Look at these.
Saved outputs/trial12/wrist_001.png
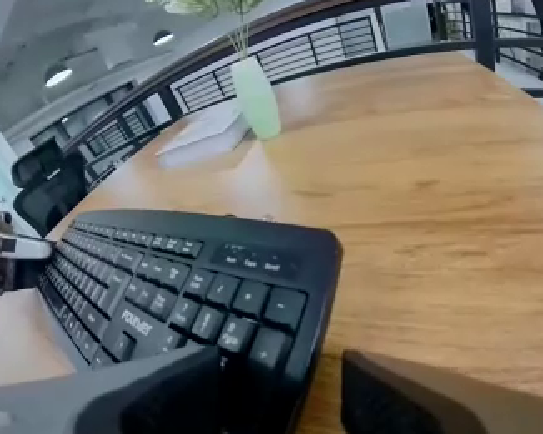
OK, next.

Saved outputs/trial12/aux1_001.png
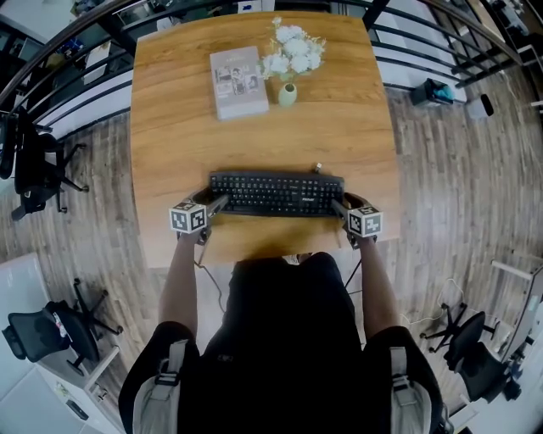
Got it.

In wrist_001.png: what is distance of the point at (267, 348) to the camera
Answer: About 9.6 centimetres
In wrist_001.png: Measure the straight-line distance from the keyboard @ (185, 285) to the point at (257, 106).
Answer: About 32.1 centimetres
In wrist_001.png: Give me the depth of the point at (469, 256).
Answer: About 13.2 centimetres
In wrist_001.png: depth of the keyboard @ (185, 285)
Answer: About 12.3 centimetres
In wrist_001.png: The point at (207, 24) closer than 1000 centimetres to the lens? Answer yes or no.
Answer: Yes
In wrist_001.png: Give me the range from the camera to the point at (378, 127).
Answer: About 30.5 centimetres
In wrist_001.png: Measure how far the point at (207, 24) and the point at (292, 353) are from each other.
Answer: About 661.2 centimetres
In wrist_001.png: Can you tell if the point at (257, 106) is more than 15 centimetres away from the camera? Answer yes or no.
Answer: Yes
